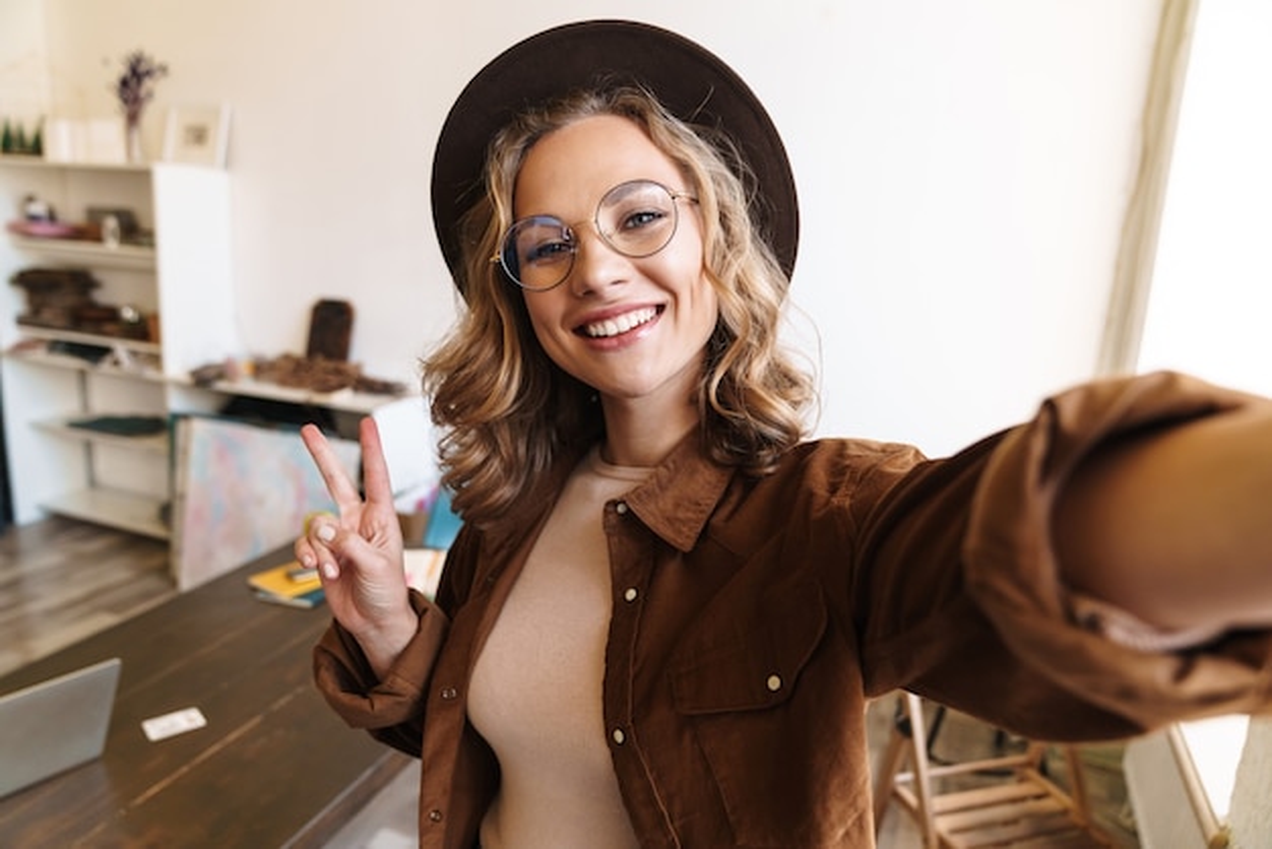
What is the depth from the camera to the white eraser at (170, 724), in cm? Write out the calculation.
Edges: (144, 733), (203, 714)
Physical size across the line of sight ≈ 12.1 cm
Size in pixels = √((203 - 144)² + (733 - 714)²) = 62 px
Focal length ≈ 740 px
Distance = focal length · physical size / size in pixels = 740 · 12.1 / 62 = 144.4 cm
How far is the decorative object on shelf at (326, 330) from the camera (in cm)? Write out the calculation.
Edges: (333, 298), (326, 359)
Physical size across the line of sight ≈ 31.4 cm
Size in pixels = √((333 - 326)² + (359 - 298)²) = 61 px
Distance = focal length · physical size / size in pixels = 740 · 31.4 / 61 = 380.9 cm
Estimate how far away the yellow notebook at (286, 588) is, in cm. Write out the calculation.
Edges: (247, 579), (324, 595)
Physical size across the line of sight ≈ 21.5 cm
Size in pixels = √((324 - 247)² + (595 - 579)²) = 79 px
Distance = focal length · physical size / size in pixels = 740 · 21.5 / 79 = 201.4 cm
